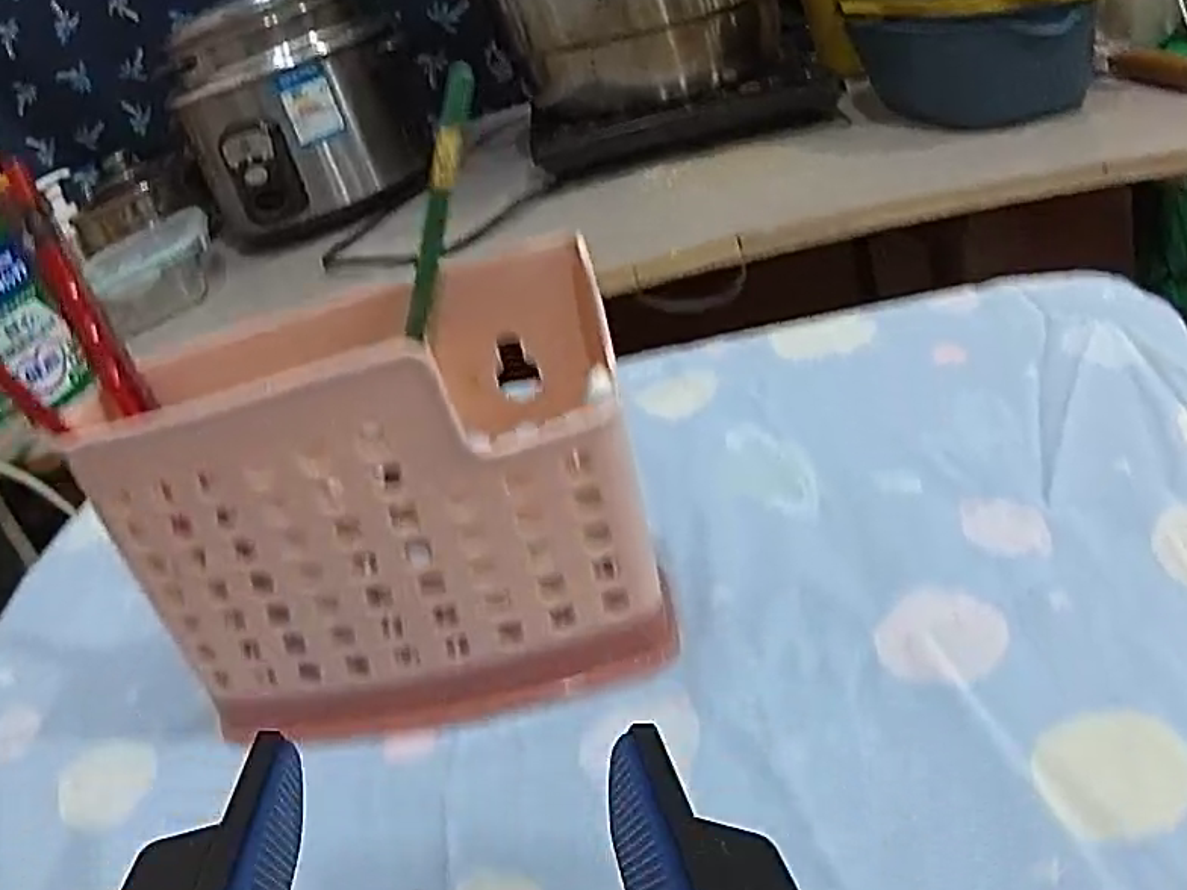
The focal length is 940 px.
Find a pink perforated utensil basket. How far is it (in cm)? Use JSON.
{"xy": [368, 529], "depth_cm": 29.9}
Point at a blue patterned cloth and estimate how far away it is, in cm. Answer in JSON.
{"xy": [40, 44], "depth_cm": 106.3}
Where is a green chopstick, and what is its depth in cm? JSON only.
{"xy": [427, 262], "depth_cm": 30.0}
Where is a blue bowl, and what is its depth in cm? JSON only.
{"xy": [998, 71], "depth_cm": 56.4}
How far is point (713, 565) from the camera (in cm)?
36.3
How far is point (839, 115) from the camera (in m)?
0.730
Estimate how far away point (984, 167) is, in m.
0.550
